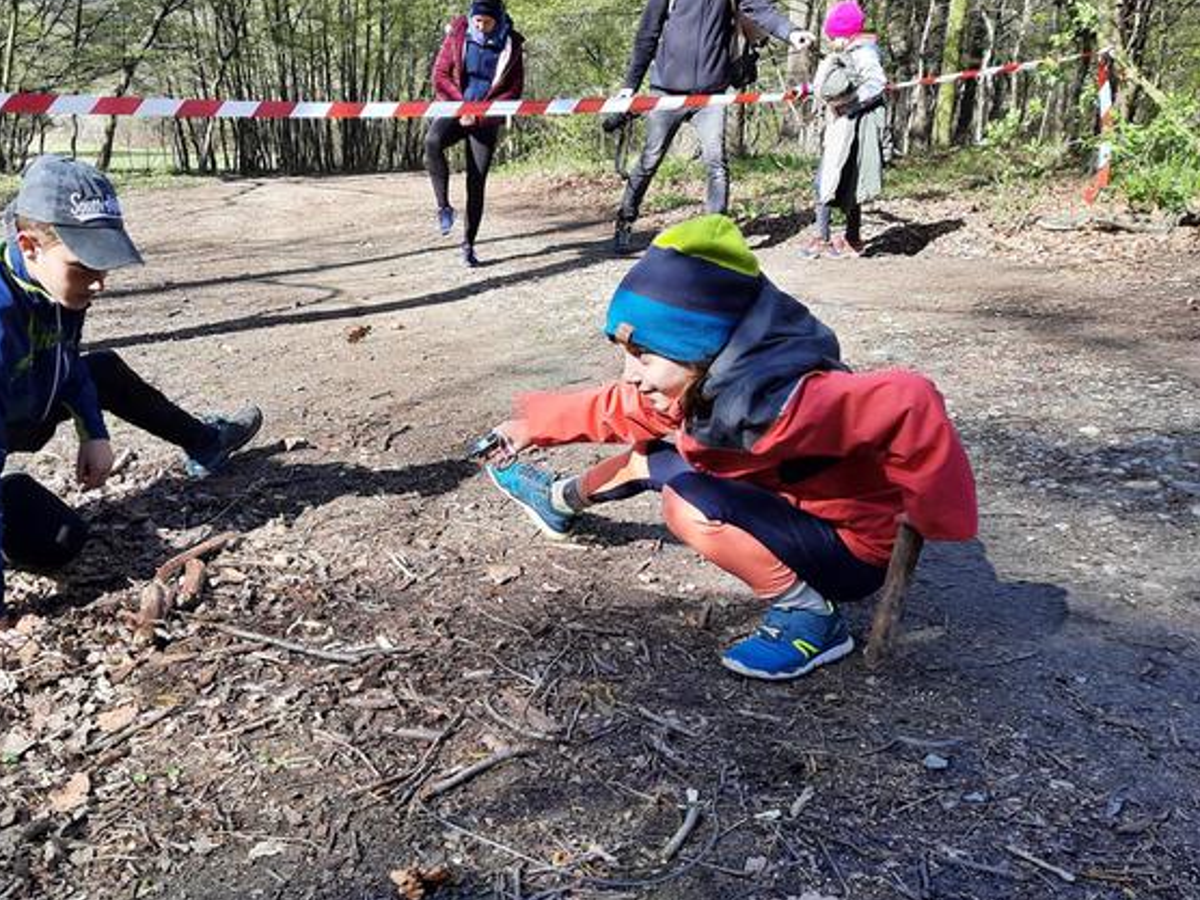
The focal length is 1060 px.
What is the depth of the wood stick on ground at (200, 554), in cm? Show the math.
Endpoints: (154, 578), (235, 533)
True size: about 29.6 cm
Apparent size = sqrt((235 - 154)^2 + (578 - 533)^2) = 93 px
Distance from the camera = focal length * true size / apparent size = 1060 * 29.6 / 93 = 337.4 cm
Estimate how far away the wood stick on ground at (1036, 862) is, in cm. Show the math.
Endpoints: (1006, 846), (1076, 881)
True size: about 14.9 cm
Apparent size = sqrt((1076 - 1006)^2 + (881 - 846)^2) = 78 px
Distance from the camera = focal length * true size / apparent size = 1060 * 14.9 / 78 = 202.5 cm
